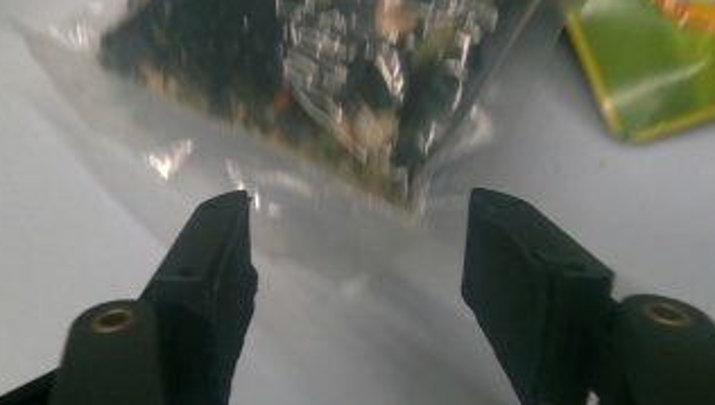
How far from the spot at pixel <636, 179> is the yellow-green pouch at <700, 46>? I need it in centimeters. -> about 3.6 centimeters
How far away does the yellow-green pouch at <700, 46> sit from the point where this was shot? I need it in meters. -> about 0.130 meters
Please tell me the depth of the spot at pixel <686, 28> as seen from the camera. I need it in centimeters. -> about 13.1 centimeters
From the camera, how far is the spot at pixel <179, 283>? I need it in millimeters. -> about 67 millimeters
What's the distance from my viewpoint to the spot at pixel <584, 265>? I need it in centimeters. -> about 7.2 centimeters
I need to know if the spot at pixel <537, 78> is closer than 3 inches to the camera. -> no
